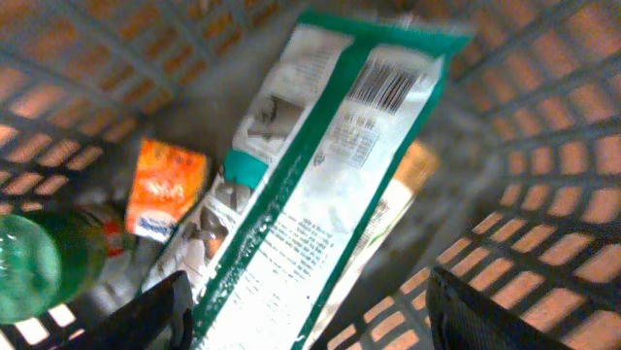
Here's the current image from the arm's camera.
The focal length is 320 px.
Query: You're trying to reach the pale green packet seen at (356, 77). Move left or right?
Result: Right.
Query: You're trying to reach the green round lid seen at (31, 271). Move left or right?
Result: Left.
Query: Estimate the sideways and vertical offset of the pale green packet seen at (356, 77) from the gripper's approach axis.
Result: 2.8 cm right, then 4.1 cm up.
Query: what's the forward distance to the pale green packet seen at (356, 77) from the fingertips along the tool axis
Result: 13.2 cm.
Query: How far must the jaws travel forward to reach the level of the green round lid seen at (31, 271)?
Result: 7.0 cm.
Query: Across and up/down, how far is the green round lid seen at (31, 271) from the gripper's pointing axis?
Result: 16.5 cm left, then 6.0 cm down.
